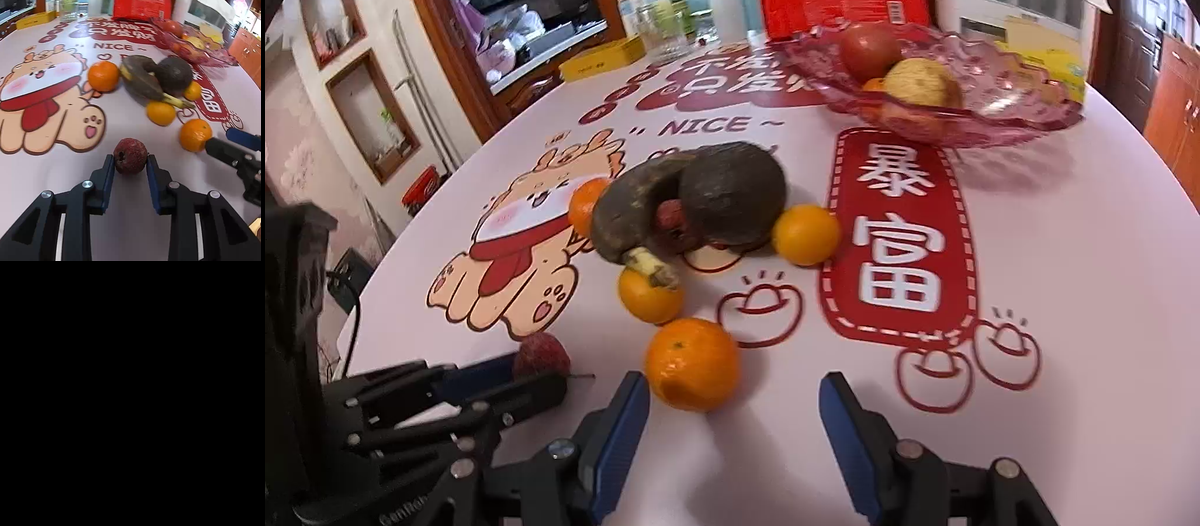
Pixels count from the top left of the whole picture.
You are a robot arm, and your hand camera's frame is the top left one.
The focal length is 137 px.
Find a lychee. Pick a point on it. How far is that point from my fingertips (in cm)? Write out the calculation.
Where the fingertips would meet: at (127, 160), depth ≈ 13.1 cm
Lychee: at (130, 159), depth ≈ 11.0 cm
Forward = object depth − fingertip depth = 11.0 − 13.1 = -2.1 cm
Right of the fingertips ≈ 0.2 cm
Down from the fingertips ≈ -0.6 cm
Straight-line distance = √(forward² + right² + down²) = √((-2.1)² + 0.2² + (-0.6)²) = 2.2 cm
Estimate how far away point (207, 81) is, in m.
0.27
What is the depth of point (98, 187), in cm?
7.9
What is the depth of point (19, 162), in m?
0.11
